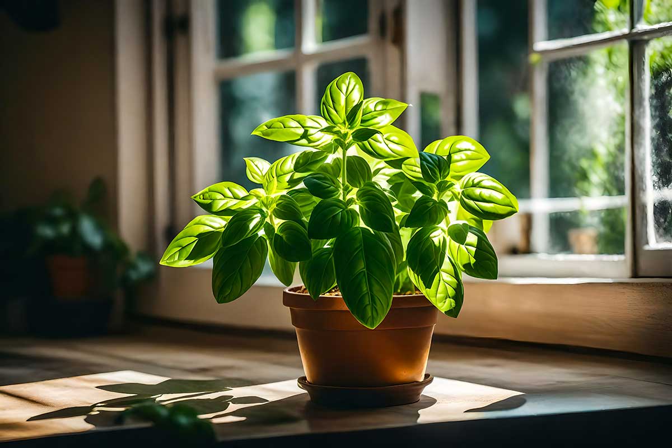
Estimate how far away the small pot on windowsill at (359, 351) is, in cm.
175.3
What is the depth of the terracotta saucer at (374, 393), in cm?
175.5
